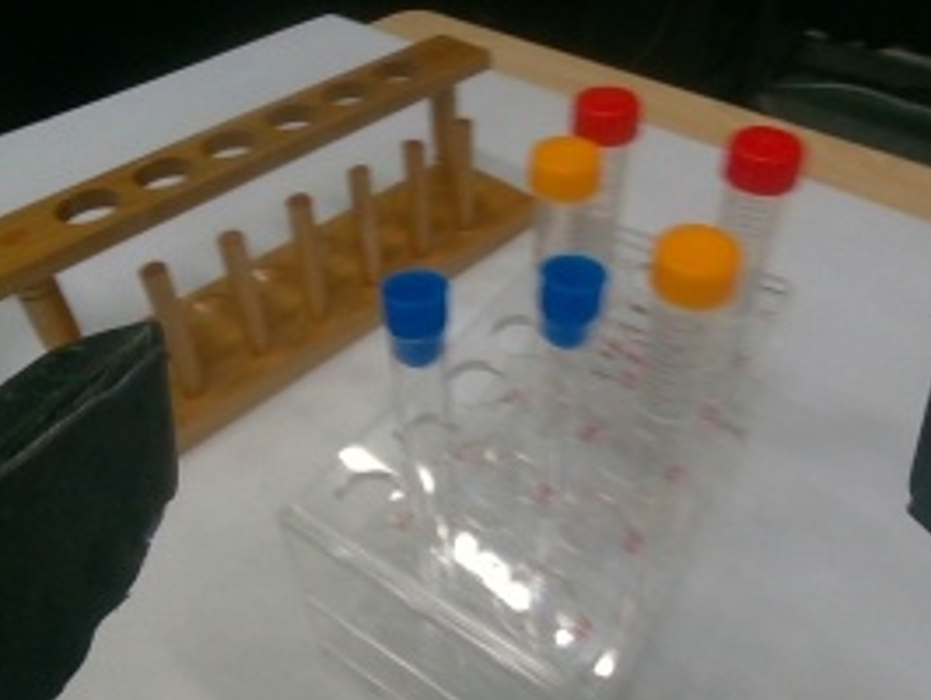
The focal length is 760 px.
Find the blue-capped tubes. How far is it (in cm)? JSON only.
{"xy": [414, 309], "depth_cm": 17.6}
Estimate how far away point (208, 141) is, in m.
0.306
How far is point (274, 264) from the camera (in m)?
0.358
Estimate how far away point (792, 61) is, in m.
1.945
